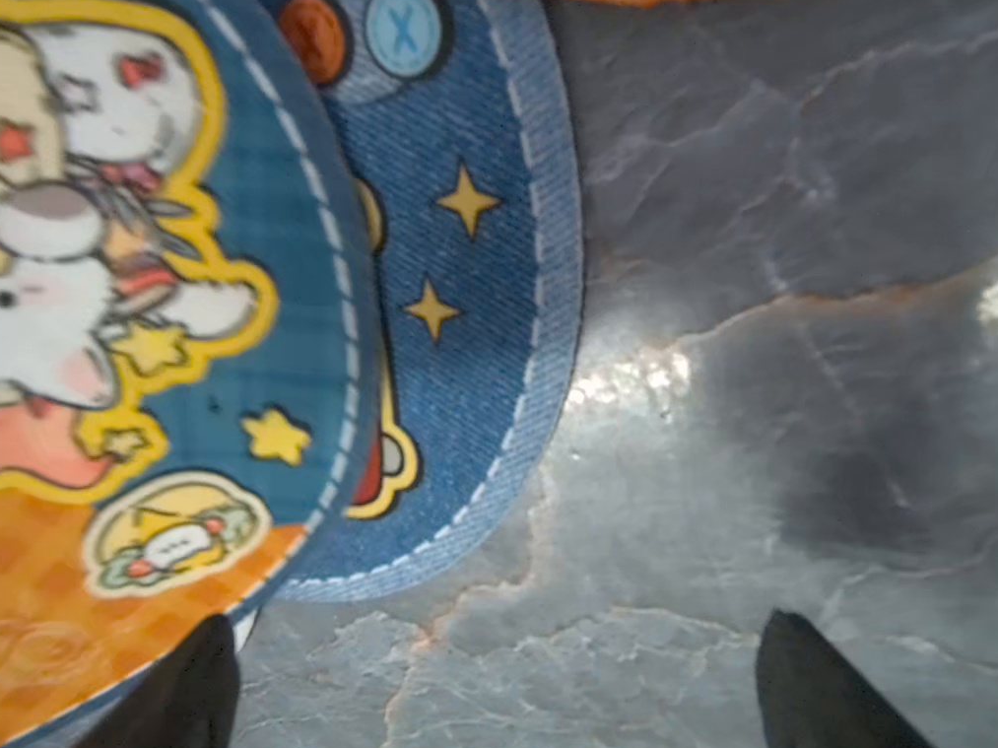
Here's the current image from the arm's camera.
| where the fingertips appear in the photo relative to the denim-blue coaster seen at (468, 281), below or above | Below |
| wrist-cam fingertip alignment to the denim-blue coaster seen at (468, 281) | Left: 0.2 inches / up: 1.6 inches |
